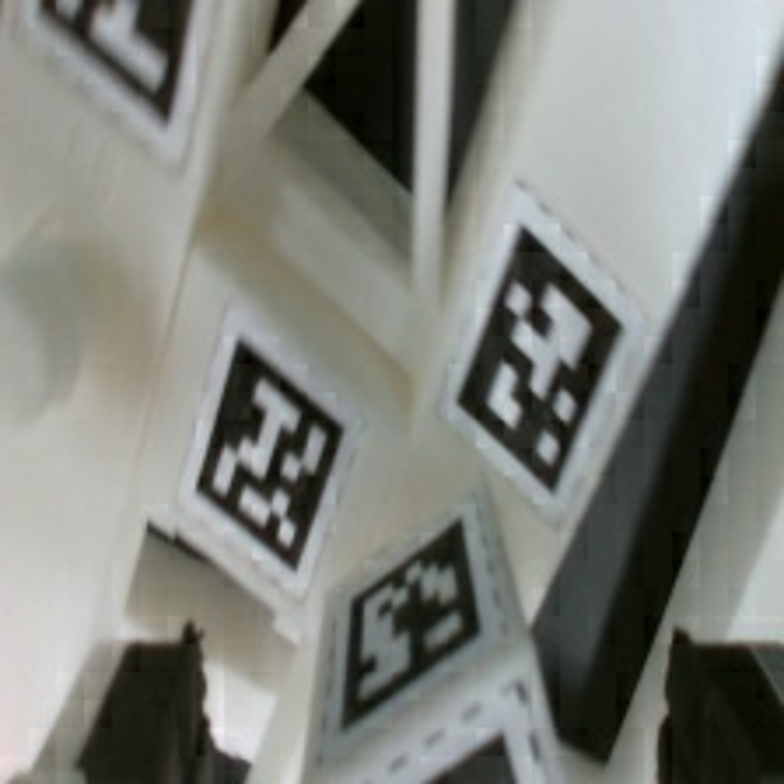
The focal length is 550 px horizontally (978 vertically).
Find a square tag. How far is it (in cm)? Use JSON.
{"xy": [274, 446], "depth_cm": 9.9}
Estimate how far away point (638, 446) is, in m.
0.206
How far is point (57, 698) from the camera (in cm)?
11.2
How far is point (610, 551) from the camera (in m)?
0.217
